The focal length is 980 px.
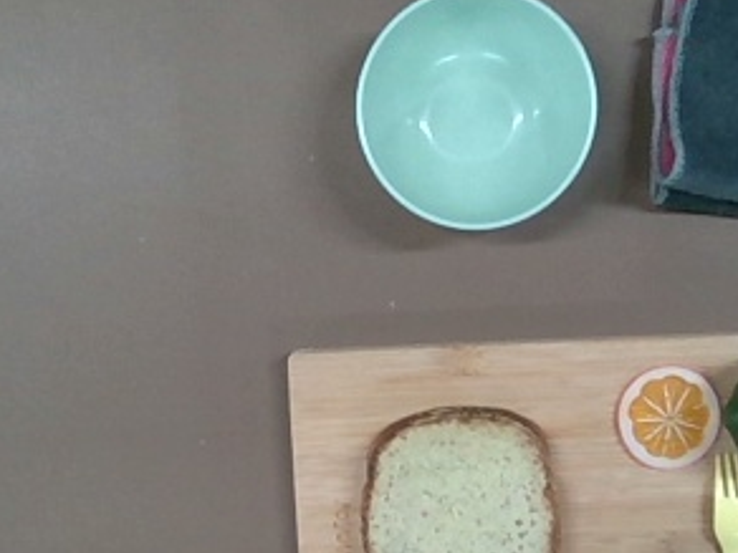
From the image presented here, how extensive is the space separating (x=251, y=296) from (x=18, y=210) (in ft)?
0.46

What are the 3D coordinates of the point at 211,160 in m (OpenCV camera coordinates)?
(-0.088, -0.064, 0.557)

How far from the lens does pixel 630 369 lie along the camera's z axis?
1.765ft

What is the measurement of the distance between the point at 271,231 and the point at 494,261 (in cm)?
12.6

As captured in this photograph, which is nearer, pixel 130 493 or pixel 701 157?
pixel 701 157

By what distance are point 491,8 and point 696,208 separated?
0.16m

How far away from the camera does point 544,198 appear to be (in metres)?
0.50

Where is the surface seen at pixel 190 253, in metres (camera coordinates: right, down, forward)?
(-0.101, -0.012, 0.560)

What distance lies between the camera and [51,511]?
22.45 inches

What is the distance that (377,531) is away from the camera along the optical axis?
21.67 inches

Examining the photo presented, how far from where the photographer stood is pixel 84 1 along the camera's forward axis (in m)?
0.56

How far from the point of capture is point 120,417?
1.856 ft

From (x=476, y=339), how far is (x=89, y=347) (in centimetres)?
22.2

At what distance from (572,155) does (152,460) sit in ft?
0.96

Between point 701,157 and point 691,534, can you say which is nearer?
point 701,157

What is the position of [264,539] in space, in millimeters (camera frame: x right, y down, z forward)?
(-62, 155, 565)

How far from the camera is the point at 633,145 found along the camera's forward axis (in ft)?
1.79

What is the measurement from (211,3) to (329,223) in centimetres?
13.6

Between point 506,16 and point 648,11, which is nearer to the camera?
point 506,16

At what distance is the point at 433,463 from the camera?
54.6cm

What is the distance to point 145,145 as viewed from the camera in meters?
0.56
